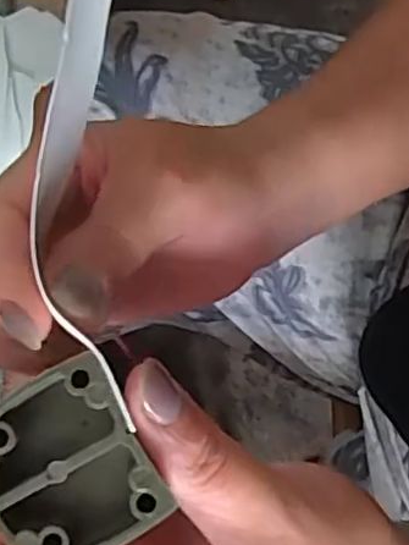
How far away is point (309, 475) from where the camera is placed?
204 millimetres

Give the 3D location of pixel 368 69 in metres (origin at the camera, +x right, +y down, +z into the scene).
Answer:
(0.073, -0.091, 0.318)

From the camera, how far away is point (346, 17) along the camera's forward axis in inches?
44.80

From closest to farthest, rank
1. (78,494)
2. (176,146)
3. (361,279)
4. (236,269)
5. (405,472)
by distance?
(78,494)
(176,146)
(236,269)
(405,472)
(361,279)

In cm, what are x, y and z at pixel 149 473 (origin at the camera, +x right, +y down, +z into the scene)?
(-1.3, 4.8, 17.0)

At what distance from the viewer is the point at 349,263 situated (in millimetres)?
466

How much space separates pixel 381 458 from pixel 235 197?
10.66 inches

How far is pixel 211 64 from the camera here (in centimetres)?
46.5

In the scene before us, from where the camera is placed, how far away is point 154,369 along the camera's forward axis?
17.7cm

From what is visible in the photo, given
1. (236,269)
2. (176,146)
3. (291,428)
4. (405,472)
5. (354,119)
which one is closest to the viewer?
(176,146)

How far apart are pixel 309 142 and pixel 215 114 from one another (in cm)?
19.9

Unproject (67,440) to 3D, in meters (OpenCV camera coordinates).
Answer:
(-0.035, 0.043, 0.178)

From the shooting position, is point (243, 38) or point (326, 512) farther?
point (243, 38)

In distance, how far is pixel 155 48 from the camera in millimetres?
463

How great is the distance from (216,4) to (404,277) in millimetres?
840

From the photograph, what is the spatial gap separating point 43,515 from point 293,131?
166mm

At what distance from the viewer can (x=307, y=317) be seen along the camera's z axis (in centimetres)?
49.0

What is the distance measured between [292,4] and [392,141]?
0.91 m

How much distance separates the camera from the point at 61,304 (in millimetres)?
167

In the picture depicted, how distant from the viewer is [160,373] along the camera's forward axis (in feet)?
0.58

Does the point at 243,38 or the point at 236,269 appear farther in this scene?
the point at 243,38

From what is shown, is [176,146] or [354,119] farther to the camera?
[354,119]

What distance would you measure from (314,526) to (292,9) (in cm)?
107.2
